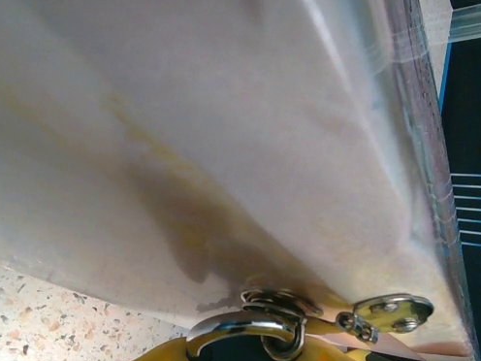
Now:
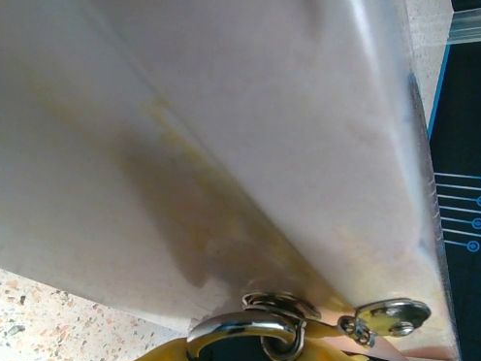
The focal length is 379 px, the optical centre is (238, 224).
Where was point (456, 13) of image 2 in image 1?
[455, 10]
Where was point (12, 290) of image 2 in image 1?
[13, 339]
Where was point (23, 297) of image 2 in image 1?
[26, 345]
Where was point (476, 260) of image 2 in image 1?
out of view
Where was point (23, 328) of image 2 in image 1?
out of view
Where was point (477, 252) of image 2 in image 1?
out of view
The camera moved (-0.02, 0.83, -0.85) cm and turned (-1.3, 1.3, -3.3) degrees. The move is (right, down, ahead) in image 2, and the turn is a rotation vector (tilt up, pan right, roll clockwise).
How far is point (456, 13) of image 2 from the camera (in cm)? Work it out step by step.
Same point in image 1: (455, 10)
Lens distortion: small
Corrected for the turn = (455, 10) rotated by (1.3, -1.3, 3.3) degrees = (459, 14)
Shift in x = 459 − 456 = 3 px, too small to triangulate
Estimated depth ≈ 62.9 cm
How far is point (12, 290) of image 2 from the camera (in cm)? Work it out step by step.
Same point in image 1: (13, 339)
Lens distortion: small
Corrected for the turn = (13, 339) rotated by (1.3, -1.3, 3.3) degrees = (-3, 318)
Shift in y = 318 − 290 = 28 px
Pixels from centre = 318 − 224 = 94 px
Depth = (focal length × move down − pixels from centre × move ahead) ÷ shift = (379 × 0.83 − 94 × (-0.85)) ÷ 28 = (314.57 − (-79.9)) ÷ 28 = 394.47 ÷ 28 = 14.1 cm
